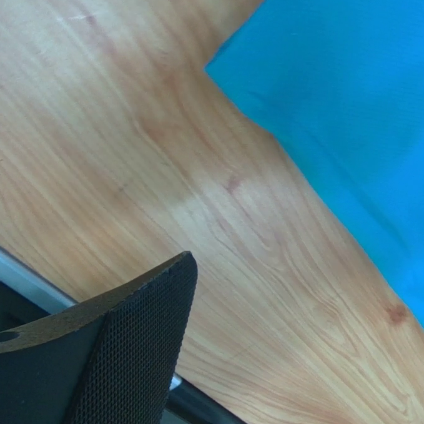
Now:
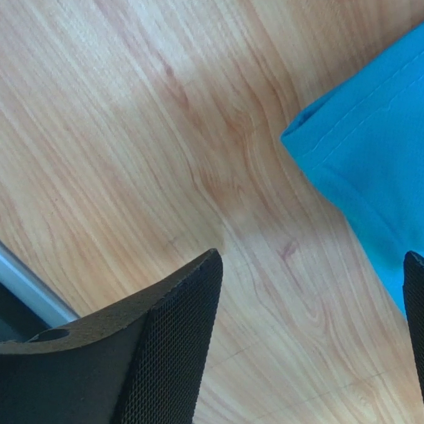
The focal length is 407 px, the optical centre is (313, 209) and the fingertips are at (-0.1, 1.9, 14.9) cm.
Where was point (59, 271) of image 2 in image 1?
[16, 234]
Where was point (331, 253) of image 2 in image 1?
[273, 181]
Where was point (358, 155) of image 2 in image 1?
[280, 82]
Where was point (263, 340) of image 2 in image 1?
[226, 277]
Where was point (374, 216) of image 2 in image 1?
[305, 139]
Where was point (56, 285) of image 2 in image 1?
[15, 248]
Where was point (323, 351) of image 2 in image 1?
[283, 280]
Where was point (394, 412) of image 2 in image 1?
[359, 330]
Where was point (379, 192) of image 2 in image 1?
[306, 115]
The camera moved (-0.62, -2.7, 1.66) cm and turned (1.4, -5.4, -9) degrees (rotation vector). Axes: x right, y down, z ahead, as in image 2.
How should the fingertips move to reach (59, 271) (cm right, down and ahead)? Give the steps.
In image 1: (16, 234)
Lens distortion: small
With the camera's turn undone = (16, 234) rotated by (-1.4, 5.4, 9) degrees = (70, 201)
Shift in y = 201 − 271 = -70 px
Pixels from centre = 201 − 209 = -8 px
Depth = (focal length × move down − pixels from centre × move ahead) ÷ shift = (407 × (-2.7) − (-8) × 1.66) ÷ (-70) = (-1098.9 − (-13.28)) ÷ (-70) = -1085.62 ÷ (-70) = 15.5 cm
Right of the camera = (x − centre x) × depth ÷ focal length = (59 − 313) × 15.5 ÷ 407 = -9.7 cm
Down from the camera = (y − centre y) × depth ÷ focal length = (271 − 209) × 15.5 ÷ 407 = 2.4 cm
Offset = (right, down, depth) − fingertips = (-9.7, 2.4, 15.5) − (-0.1, 1.9, 14.9) = (-9.6, 0.5, 0.6) cm
Between the fingers? no
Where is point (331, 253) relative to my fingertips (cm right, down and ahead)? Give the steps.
In image 1: (273, 181)
Lens distortion: small
With the camera's turn undone = (273, 181) rotated by (-1.4, 5.4, 9) degrees = (315, 188)
Shift in y = 188 − 253 = -65 px
Pixels from centre = 188 − 209 = -21 px
Depth = (focal length × move down − pixels from centre × move ahead) ÷ shift = (407 × (-2.7) − (-21) × 1.66) ÷ (-65) = (-1098.9 − (-34.86)) ÷ (-65) = -1064.04 ÷ (-65) = 16.4 cm
Right of the camera = (x − centre x) × depth ÷ focal length = (331 − 313) × 16.4 ÷ 407 = 0.7 cm
Down from the camera = (y − centre y) × depth ÷ focal length = (253 − 209) × 16.4 ÷ 407 = 1.8 cm
Offset = (right, down, depth) − fingertips = (0.7, 1.8, 16.4) − (-0.1, 1.9, 14.9) = (0.8, -0.1, 1.5) cm
Between the fingers? maybe
